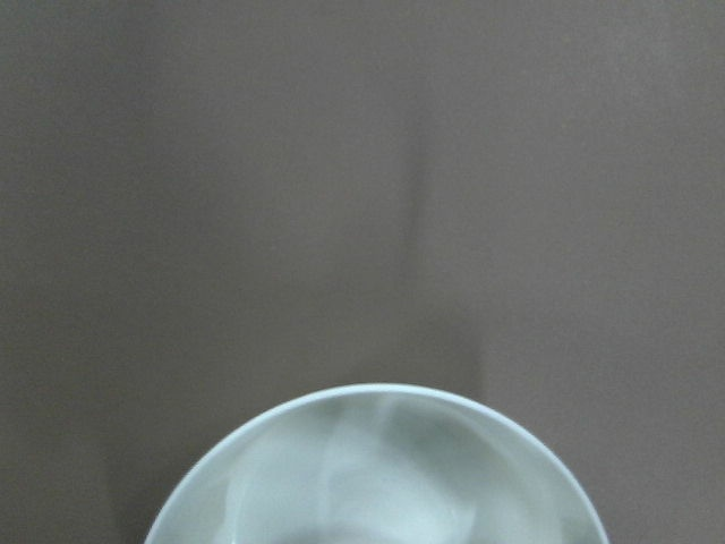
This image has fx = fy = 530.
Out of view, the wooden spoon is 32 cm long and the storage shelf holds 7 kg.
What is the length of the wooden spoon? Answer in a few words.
32 cm
Compute the depth of the spot at pixel <141, 523> in camera coordinates. In m, please. Tell me briefly.
The spot at pixel <141, 523> sits 0.170 m from the camera.
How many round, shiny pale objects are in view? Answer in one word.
One
depth from camera for the bowl at pixel <375, 452>
In m, please. Use a full sentence.
The camera is separated from the bowl at pixel <375, 452> by 0.169 m.
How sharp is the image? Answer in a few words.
Soft and a bit grainy
How far away from the viewer does the spot at pixel <57, 137> sit? In m, please. Use a full sentence.
The spot at pixel <57, 137> lies at roughly 0.166 m from the camera.
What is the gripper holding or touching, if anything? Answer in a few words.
Nothing that can be seen
